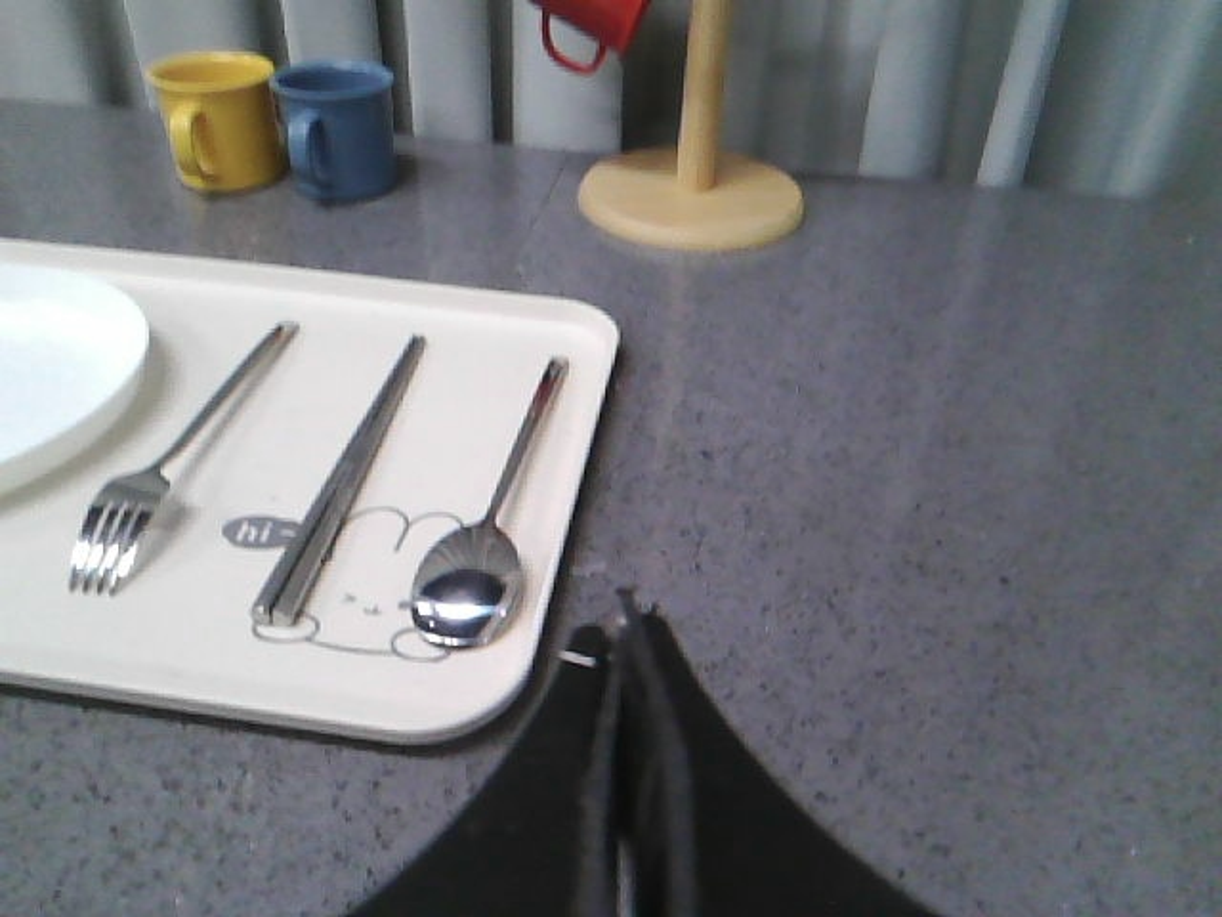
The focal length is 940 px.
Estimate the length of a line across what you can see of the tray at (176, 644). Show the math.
Physical size ≈ 20.6 cm
Edge pixels: (56, 471), (566, 531)
Apparent size = √((566 - 56)² + (531 - 471)²) = 514 px
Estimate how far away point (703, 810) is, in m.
0.074
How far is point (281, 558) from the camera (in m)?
0.339
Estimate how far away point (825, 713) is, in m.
0.295
